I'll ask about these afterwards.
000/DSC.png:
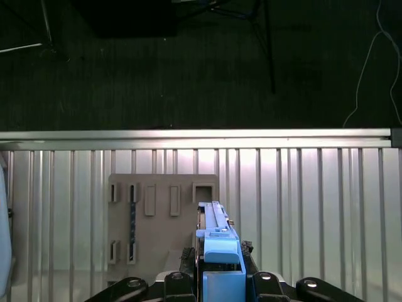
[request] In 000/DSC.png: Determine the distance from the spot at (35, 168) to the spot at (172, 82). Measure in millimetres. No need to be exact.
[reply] roughly 941 mm
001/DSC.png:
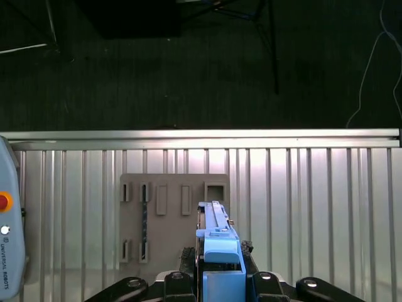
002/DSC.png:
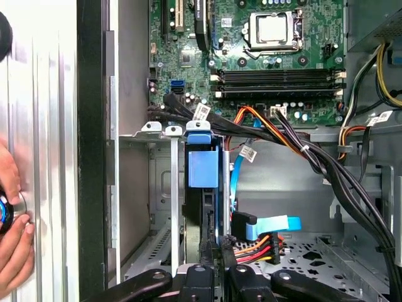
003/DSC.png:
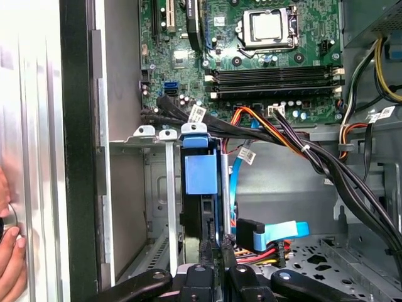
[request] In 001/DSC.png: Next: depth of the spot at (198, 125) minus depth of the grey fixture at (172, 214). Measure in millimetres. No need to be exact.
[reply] roughly 838 mm
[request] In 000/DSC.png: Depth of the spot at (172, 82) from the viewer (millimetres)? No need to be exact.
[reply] roughly 1306 mm
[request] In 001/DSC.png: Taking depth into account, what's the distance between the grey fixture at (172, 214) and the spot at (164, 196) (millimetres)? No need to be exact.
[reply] roughly 39 mm
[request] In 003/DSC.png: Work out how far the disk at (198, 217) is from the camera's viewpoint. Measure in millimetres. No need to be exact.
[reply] roughly 171 mm
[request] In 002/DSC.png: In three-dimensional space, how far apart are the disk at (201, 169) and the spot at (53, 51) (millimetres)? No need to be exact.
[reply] roughly 316 mm
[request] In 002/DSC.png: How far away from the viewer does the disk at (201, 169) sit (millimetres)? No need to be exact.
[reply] roughly 179 mm
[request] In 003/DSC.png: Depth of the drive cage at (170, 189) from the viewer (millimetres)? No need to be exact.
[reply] roughly 171 mm
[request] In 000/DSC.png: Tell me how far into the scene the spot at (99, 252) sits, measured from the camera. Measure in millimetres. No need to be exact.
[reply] roughly 469 mm
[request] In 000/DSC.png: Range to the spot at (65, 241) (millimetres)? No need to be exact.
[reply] roughly 469 mm
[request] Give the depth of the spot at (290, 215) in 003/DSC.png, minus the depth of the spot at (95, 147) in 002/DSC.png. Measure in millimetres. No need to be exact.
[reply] 151 mm
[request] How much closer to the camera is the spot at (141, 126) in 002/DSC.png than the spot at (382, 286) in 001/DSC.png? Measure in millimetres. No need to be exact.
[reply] 177 mm
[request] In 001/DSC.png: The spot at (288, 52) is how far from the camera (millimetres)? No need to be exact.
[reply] roughly 1312 mm
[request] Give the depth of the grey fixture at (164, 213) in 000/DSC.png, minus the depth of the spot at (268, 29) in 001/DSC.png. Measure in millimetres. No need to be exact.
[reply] -795 mm
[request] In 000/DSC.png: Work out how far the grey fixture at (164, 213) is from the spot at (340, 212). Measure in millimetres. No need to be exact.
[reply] roughly 335 mm
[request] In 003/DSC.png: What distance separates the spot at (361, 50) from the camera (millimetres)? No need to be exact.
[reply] roughly 302 mm
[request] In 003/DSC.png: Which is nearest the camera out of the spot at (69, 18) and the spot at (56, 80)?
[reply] the spot at (69, 18)
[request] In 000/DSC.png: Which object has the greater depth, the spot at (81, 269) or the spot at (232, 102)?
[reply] the spot at (232, 102)
